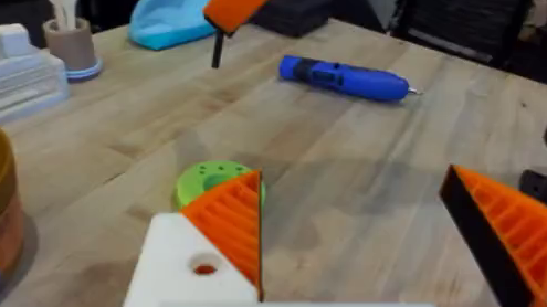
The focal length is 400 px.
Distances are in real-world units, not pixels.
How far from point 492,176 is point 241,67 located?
40.4 centimetres

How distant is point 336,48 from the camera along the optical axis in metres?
0.825

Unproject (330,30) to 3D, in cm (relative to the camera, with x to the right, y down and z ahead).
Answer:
(12.7, -27.4, 91.2)

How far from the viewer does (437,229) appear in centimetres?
42.9

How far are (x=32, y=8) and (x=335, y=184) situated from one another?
312.6 cm

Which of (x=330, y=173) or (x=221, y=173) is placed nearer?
(x=221, y=173)

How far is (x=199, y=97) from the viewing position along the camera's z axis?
0.575 m

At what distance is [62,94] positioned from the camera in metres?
0.510

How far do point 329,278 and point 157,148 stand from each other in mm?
244

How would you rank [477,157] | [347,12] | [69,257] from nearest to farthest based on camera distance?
[69,257]
[477,157]
[347,12]

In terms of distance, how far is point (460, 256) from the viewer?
0.402 metres

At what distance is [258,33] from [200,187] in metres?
0.513

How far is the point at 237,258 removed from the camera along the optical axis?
11.7 centimetres

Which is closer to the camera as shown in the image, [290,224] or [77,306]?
[77,306]

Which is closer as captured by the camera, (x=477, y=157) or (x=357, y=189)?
(x=357, y=189)

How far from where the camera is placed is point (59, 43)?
527mm

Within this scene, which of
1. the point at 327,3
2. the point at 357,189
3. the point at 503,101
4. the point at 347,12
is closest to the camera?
the point at 357,189

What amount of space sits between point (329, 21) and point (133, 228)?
75.8 cm

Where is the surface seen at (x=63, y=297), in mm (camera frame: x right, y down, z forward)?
(-160, 110, 296)

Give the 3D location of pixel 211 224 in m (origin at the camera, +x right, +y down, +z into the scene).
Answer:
(-0.020, 0.023, 0.127)

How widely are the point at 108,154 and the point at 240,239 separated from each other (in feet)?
1.188

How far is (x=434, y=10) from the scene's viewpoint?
1.658 meters

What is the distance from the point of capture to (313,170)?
1.563 feet
